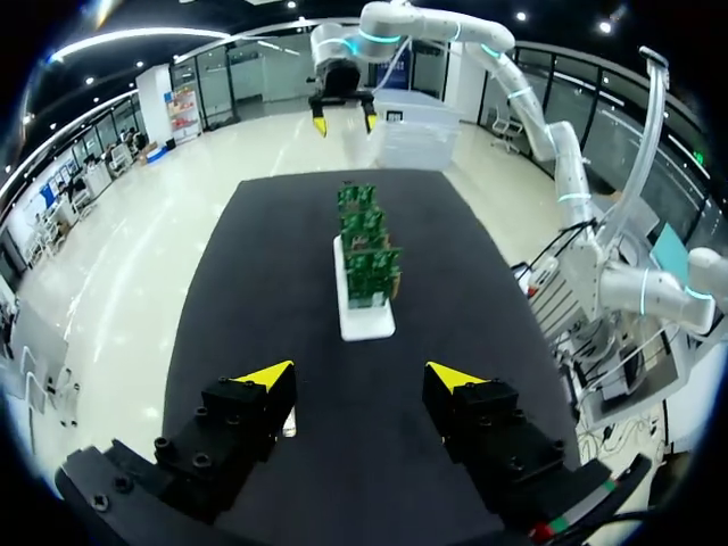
which nearer the spot at column 398, row 321 vs the spot at column 352, row 375	the spot at column 352, row 375
closer to camera (the spot at column 174, row 204 vs the spot at column 193, row 307)	the spot at column 193, row 307
distant one of the spot at column 468, row 255, the spot at column 452, row 299	the spot at column 468, row 255
camera-to-spot at column 477, row 355 distance	340 millimeters
estimated 3D distance, the spot at column 468, row 255 to the spot at column 352, row 375	348 millimeters
